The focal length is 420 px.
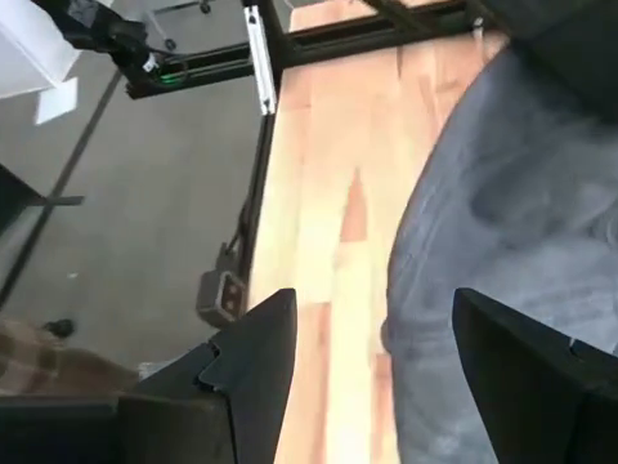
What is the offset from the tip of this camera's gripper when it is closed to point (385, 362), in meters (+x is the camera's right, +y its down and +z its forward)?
(0.052, 0.102, 0.272)

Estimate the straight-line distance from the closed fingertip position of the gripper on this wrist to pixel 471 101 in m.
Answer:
0.075

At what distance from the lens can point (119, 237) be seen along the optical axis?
6.053 feet

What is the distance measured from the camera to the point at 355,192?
50.4 centimetres

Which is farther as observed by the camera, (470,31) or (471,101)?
(470,31)

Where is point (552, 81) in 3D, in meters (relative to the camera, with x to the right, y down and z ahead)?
(0.078, -0.048, 0.127)

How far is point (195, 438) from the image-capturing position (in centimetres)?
4.9

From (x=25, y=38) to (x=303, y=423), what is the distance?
124.65 inches

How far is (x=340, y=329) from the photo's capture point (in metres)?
0.412

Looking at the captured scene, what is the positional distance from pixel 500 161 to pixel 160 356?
150.8 cm

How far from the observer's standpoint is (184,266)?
1.648m

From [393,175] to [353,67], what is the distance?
0.782ft

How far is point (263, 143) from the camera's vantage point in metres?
0.604

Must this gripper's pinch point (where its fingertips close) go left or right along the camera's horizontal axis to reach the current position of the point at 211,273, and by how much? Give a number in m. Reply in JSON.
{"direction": "left", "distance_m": 0.115}

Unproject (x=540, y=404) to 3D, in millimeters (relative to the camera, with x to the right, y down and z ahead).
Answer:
(38, 28, 65)

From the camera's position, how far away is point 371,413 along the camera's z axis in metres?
0.360

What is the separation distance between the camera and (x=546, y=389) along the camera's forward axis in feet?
0.207

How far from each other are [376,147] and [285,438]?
0.353 m

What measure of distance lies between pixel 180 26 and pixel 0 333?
8.818 ft

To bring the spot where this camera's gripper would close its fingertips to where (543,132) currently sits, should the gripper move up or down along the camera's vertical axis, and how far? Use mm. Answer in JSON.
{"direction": "up", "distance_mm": 52}

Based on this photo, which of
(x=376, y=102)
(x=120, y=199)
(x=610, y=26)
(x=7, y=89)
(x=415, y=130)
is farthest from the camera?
(x=7, y=89)

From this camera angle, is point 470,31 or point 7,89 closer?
point 470,31

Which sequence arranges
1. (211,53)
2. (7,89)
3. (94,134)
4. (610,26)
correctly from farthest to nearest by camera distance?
1. (7,89)
2. (94,134)
3. (211,53)
4. (610,26)

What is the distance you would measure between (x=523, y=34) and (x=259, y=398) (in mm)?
127

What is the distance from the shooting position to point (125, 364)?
148.8 cm

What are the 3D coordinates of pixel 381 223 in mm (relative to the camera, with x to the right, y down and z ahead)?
(83, -9, 468)
